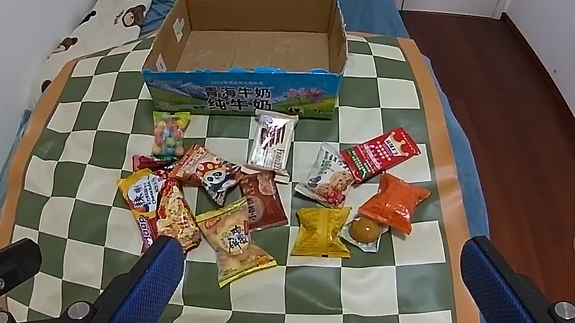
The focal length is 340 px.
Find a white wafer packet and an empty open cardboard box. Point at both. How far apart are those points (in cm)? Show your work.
White wafer packet: pixel (273, 143), depth ~ 59.4 cm
Empty open cardboard box: pixel (243, 95), depth ~ 58.0 cm
Offset across the image ~ 10.1 cm
Depth offset = 59.4 - 58.0 = 1.4 cm
Distance = sqrt(offset across the image**2 + depth offset**2) = sqrt(10.1**2 + 1.4**2) = 10.2 cm
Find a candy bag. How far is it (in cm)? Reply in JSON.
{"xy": [171, 133], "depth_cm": 59.3}
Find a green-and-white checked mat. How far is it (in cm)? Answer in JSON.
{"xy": [368, 295], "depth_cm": 47.1}
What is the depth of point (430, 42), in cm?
201.0
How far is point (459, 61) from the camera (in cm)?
192.4
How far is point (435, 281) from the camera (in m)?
0.479
